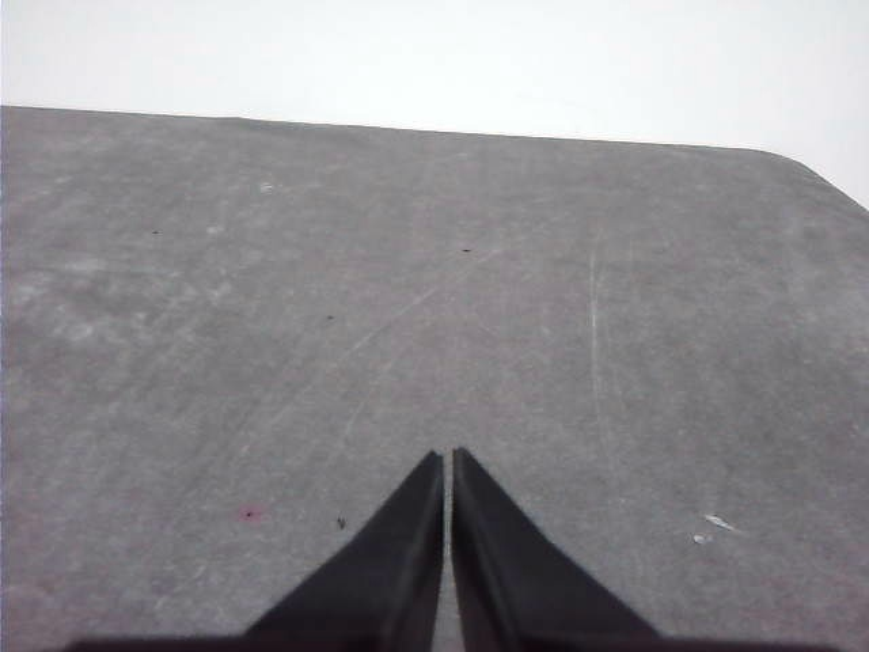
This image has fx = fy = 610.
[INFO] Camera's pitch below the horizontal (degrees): 34
